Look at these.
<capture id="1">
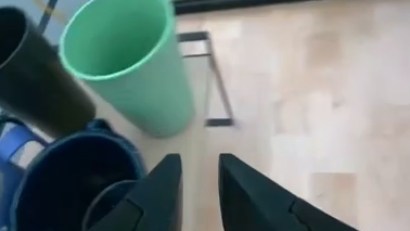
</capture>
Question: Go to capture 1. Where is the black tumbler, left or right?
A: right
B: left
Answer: B

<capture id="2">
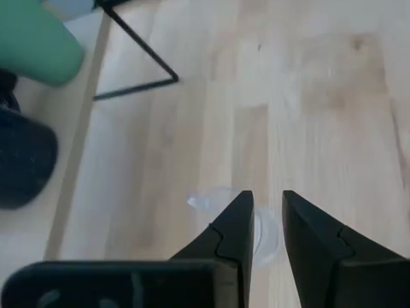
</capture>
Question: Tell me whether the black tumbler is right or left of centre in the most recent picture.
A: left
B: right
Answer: A

